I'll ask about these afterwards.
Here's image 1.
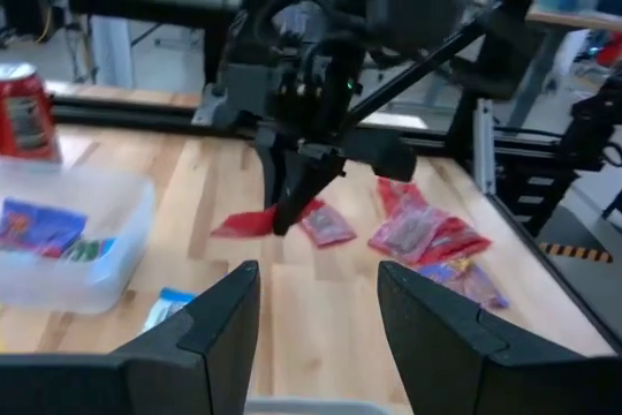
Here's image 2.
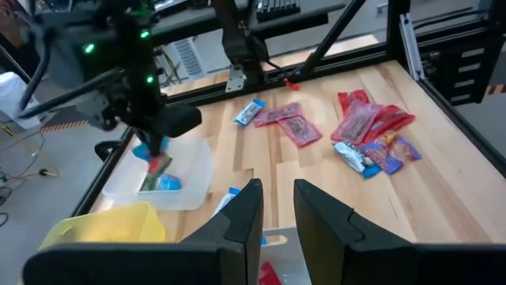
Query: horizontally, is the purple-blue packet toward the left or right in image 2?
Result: right
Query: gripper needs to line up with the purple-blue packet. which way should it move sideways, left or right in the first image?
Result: left
